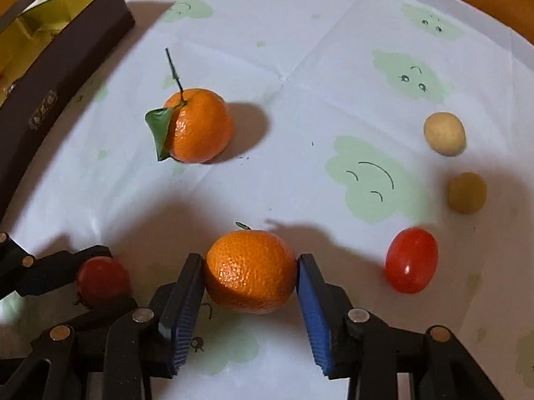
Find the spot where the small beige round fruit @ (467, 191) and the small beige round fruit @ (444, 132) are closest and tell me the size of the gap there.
17 mm

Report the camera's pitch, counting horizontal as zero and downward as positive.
70 degrees

